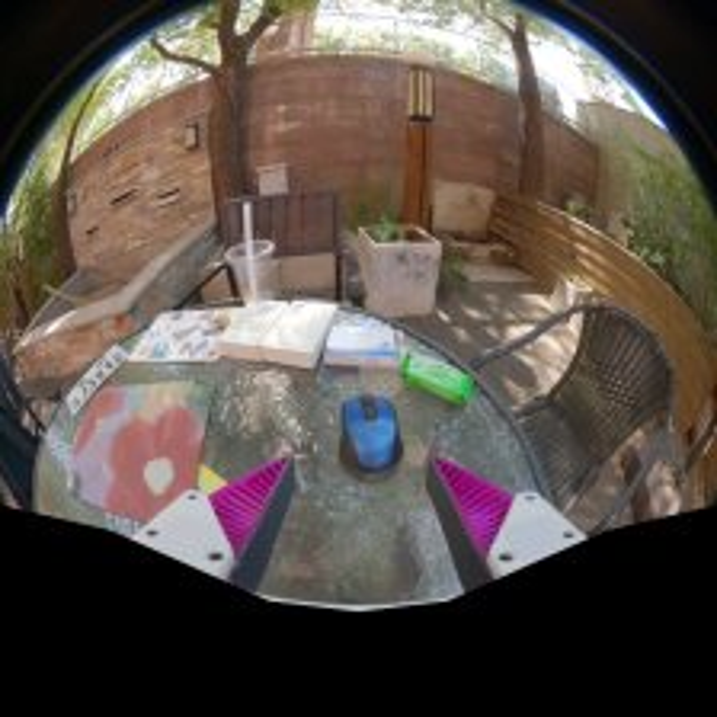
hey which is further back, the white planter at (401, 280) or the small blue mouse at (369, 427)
the white planter
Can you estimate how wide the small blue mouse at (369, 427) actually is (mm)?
52 millimetres
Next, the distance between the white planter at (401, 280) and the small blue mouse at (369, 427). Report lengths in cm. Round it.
148 centimetres
